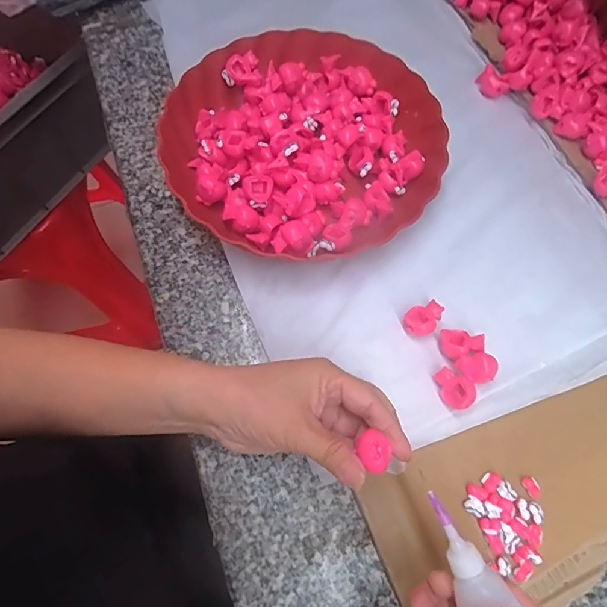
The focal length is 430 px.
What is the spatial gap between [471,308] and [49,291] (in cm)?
76.6

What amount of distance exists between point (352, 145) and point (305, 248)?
0.12 m

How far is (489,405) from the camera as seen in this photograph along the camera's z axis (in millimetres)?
328

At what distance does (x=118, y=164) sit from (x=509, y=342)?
394mm

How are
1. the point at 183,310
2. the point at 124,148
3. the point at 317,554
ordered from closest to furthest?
the point at 317,554, the point at 183,310, the point at 124,148

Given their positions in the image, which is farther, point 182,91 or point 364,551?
point 182,91

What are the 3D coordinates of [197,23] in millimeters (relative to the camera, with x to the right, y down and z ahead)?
(-118, -314, 481)

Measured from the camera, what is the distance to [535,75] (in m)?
0.43

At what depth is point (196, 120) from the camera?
1.327ft

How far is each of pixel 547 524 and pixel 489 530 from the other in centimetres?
4.6

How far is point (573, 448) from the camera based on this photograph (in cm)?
32.3

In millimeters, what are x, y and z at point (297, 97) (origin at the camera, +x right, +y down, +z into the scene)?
(-6, -205, 427)

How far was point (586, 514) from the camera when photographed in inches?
12.32

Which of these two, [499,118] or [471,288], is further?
[499,118]

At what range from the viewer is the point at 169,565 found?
29.9 cm

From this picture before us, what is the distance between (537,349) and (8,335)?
39.3 centimetres

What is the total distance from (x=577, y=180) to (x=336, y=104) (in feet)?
0.80

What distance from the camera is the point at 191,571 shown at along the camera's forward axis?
0.30 m

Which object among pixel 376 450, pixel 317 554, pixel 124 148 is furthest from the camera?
pixel 124 148

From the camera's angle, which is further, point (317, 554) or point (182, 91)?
point (182, 91)

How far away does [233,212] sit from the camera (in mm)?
369

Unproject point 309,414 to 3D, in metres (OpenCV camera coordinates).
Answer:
(0.004, 0.068, 0.263)

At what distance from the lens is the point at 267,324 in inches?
14.18
